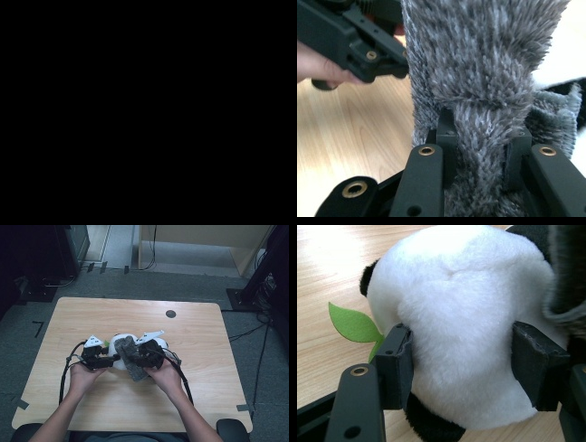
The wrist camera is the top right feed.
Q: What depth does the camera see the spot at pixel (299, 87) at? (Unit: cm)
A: 29.9
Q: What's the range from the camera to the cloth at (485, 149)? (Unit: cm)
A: 7.5
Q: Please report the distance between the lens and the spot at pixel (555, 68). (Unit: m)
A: 0.229
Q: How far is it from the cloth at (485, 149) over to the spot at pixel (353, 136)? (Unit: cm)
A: 20.9
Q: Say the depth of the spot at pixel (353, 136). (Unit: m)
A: 0.244
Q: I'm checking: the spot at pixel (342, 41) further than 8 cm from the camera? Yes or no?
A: Yes
